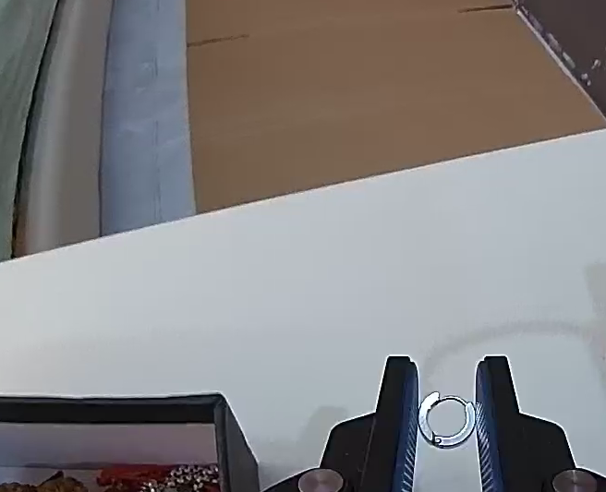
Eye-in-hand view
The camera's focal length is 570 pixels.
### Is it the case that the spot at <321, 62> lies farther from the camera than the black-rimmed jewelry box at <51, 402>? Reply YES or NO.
YES

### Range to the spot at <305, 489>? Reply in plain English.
The range from the camera to the spot at <305, 489> is 0.082 metres.

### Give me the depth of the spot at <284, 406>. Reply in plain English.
The spot at <284, 406> is at a depth of 0.174 metres.

